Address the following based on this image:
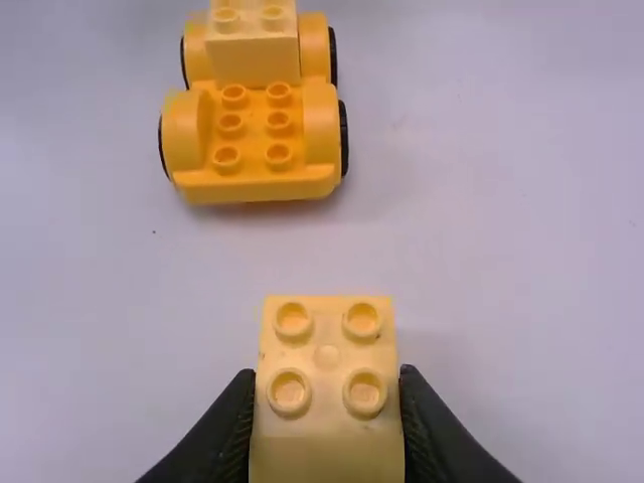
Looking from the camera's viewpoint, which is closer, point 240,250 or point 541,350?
point 541,350

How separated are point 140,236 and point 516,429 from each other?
0.127 metres

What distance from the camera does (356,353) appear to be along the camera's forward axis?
88 mm

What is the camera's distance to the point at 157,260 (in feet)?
0.422

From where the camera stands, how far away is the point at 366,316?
9.3 centimetres

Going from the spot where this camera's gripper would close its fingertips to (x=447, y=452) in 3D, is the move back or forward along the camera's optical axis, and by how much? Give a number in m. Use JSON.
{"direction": "back", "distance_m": 0.037}

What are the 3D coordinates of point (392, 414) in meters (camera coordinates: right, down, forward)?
(0.014, 0.035, 0.082)

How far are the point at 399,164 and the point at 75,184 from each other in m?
0.123

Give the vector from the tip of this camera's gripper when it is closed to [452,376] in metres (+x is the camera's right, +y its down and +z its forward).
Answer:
(0.034, 0.001, 0.012)

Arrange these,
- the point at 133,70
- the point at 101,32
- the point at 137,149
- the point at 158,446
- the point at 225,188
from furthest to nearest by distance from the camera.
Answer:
1. the point at 101,32
2. the point at 133,70
3. the point at 137,149
4. the point at 225,188
5. the point at 158,446

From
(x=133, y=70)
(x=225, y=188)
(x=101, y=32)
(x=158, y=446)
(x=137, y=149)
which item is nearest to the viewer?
(x=158, y=446)

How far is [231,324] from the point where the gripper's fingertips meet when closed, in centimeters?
3.6

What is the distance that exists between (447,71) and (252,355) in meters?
0.156

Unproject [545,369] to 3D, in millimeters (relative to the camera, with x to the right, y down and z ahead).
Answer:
(61, 34, 107)

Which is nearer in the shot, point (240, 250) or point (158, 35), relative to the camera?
point (240, 250)

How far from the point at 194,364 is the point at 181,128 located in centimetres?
7.0

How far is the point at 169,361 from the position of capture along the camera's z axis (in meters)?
0.110

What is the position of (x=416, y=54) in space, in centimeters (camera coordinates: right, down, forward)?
(4.6, -9.4, 19.3)

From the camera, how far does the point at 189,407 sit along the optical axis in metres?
0.103

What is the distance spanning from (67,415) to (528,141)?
182 millimetres

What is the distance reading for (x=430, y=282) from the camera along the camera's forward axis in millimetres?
123

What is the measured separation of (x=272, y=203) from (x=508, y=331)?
87 millimetres

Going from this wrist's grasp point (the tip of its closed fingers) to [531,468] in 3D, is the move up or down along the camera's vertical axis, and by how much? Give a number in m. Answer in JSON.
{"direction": "down", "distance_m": 0.019}

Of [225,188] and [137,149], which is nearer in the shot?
[225,188]

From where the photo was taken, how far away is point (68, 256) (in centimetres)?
13.0

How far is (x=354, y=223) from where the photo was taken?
13.6 cm

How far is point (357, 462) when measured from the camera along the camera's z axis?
7.8 centimetres
